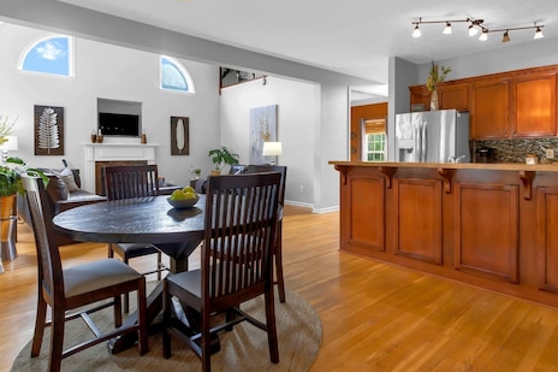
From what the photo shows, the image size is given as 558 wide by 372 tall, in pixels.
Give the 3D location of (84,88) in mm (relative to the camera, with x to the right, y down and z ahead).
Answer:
(-3741, -1882, 6902)

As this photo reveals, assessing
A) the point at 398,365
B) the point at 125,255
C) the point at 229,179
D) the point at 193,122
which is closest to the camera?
the point at 229,179

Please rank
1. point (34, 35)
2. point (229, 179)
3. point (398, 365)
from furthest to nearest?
1. point (34, 35)
2. point (398, 365)
3. point (229, 179)

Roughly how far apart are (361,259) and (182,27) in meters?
3.22

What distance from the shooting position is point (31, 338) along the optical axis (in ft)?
6.90

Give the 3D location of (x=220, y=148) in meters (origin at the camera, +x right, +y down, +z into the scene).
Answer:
(-1.43, -0.92, 8.88)

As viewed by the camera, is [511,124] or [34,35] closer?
[511,124]

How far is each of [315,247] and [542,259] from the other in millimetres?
2093

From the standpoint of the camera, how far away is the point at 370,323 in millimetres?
2336

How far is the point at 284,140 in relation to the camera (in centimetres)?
745

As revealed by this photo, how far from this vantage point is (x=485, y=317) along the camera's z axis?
2.45 metres

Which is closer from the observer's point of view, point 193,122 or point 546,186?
point 546,186

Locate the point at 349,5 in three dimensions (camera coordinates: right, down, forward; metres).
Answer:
(0.70, -1.79, 3.55)

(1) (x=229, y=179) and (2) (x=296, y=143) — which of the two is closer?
(1) (x=229, y=179)

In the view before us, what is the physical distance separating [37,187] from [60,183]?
345cm

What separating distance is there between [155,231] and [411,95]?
17.2ft

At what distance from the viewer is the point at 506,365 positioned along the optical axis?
6.27ft

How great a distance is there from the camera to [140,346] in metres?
1.92

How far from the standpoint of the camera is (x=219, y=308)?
1.65 m

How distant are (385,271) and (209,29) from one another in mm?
3240

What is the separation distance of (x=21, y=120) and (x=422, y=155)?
6.66m

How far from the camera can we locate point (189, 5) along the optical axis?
3.51 meters

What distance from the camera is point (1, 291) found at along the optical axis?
9.07 ft
